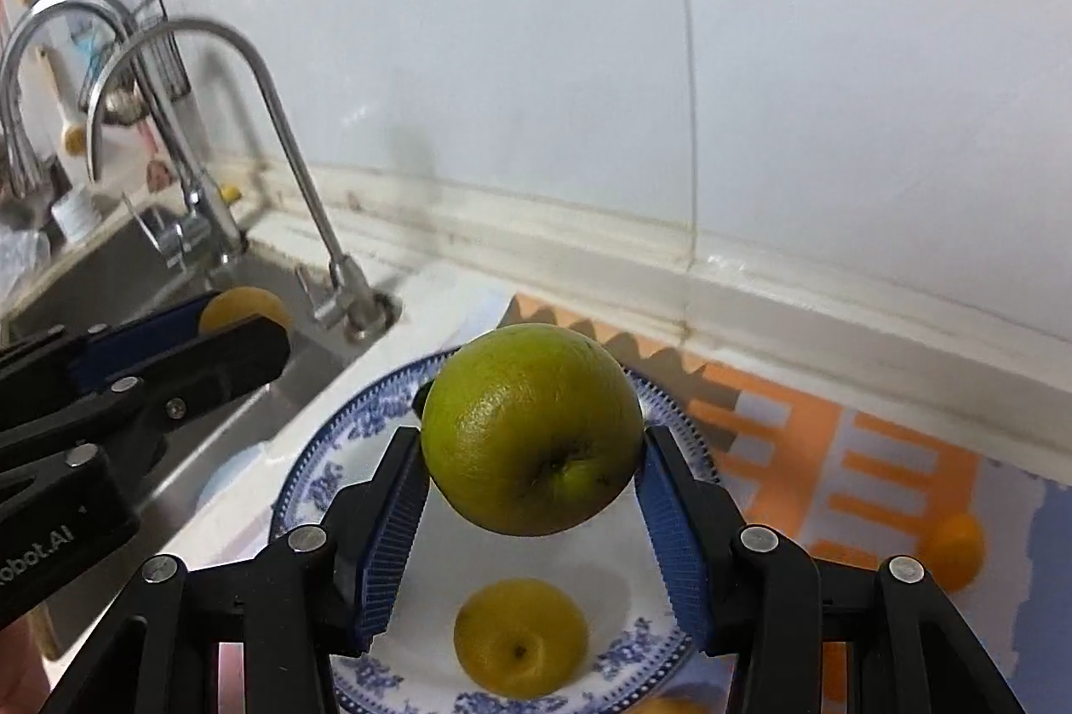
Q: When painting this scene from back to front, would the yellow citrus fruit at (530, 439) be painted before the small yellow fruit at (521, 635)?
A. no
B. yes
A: A. no
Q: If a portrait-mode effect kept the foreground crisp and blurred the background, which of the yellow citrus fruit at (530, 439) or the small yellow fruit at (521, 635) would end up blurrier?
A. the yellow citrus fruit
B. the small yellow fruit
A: B. the small yellow fruit
